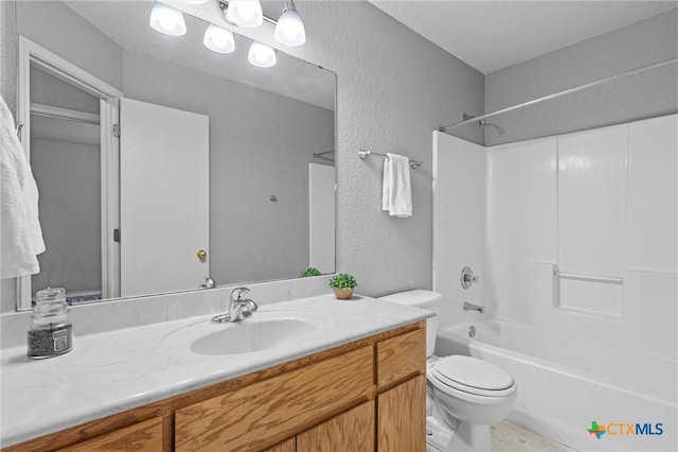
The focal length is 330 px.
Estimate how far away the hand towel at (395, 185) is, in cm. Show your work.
Opposite edges: (397, 154), (397, 217)
Real span ≈ 36.0 cm
Span in pixels = 217 - 154 = 63 px
Depth = focal length * real span / span in pixels = 330 * 36.0 / 63 = 188.6 cm
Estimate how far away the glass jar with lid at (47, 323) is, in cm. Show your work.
Opposite edges: (50, 287), (50, 357)
Real span ≈ 17.8 cm
Span in pixels = 357 - 287 = 70 px
Depth = focal length * real span / span in pixels = 330 * 17.8 / 70 = 83.9 cm
